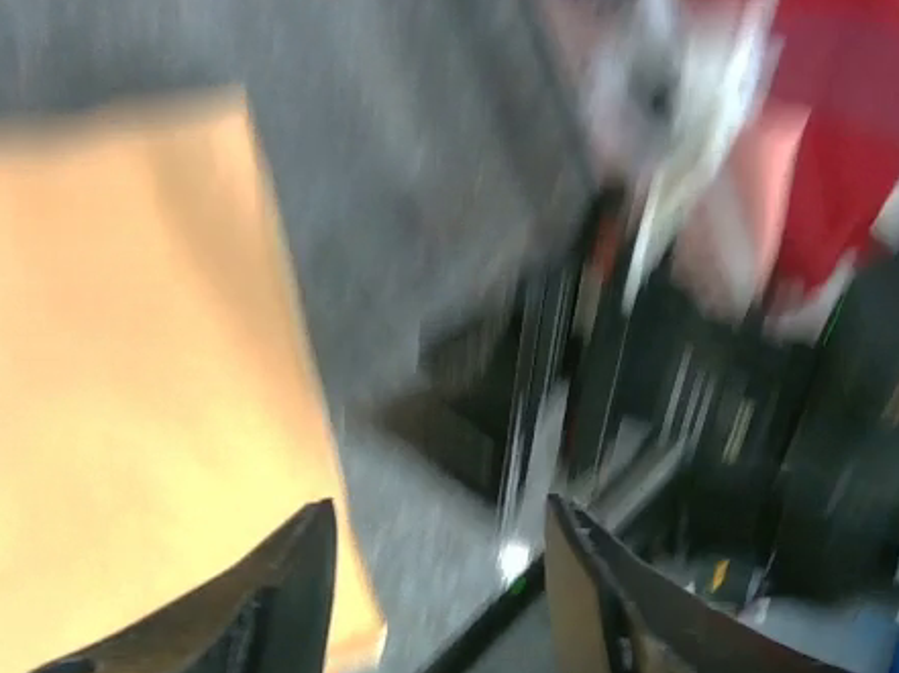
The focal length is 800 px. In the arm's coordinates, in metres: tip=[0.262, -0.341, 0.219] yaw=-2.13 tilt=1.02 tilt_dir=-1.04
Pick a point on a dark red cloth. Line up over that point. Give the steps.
Dark red cloth: pixel (855, 45)
Going straight down, the gripper lands at: (132, 459)
Gap right in the image ≈ 0.349 m
Gap up in the image ≈ 0.211 m
Image right, in the arm's axes = (cos(yaw), sin(yaw)) = (cos(-2.13), sin(-2.13)) = (-0.531, -0.848)
Image up, in the arm's axes = (-sin(yaw), cos(yaw)) = (0.848, -0.531)
Move = gap right × image right + gap up × image up = 0.349 × (-0.531, -0.848) + 0.211 × (0.848, -0.531) = (-0.006, -0.408) m
New position = tip + move = (0.262, -0.341) + (-0.006, -0.408) = (0.256, -0.749) m
Distance to move = √((-0.006)² + (-0.408)²) = 0.408 m
Lined up before the move (within 0.02 m)? 0.408 ≥ 0.02, so no
